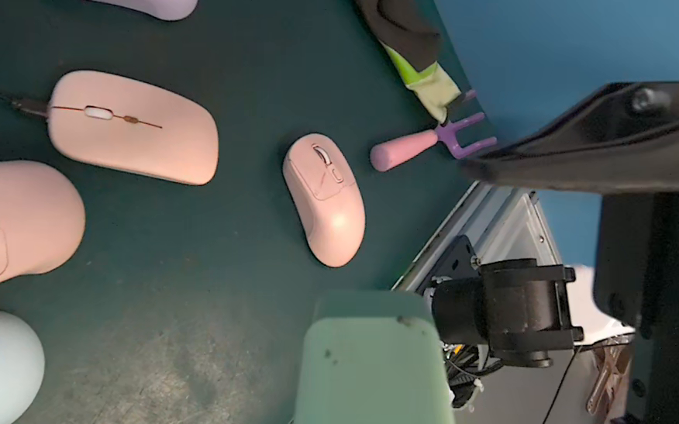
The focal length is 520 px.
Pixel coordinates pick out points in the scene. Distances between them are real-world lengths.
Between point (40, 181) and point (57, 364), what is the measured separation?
0.325 feet

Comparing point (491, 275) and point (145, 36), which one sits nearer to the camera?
point (145, 36)

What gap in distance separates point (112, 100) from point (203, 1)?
0.398 feet

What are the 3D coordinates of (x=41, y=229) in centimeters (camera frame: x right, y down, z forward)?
(-15.2, 0.7, 28.0)

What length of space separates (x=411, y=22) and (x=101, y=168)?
0.37m

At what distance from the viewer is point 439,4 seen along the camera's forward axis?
690 millimetres

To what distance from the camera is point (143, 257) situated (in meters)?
0.35

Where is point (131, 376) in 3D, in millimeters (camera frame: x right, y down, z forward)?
(-127, 93, 338)

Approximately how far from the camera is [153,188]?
0.36 metres

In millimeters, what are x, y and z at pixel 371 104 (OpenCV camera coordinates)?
(34, -103, 527)

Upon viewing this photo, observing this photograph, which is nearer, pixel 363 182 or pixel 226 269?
pixel 226 269

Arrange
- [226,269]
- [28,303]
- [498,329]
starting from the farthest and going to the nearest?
[498,329], [226,269], [28,303]

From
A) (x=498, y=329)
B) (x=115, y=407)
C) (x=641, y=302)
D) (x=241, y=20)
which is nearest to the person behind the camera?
(x=641, y=302)

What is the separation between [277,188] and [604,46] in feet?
1.48

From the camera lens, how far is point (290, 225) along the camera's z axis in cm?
43.5

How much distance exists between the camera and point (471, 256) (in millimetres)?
603

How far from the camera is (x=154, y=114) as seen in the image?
0.34 m

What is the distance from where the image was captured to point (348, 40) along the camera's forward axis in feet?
1.69

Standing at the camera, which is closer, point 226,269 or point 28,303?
point 28,303

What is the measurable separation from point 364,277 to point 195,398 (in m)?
0.18

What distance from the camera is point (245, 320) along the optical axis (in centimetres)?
39.6

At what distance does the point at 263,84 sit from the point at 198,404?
23.1 cm

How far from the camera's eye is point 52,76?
32.5 centimetres
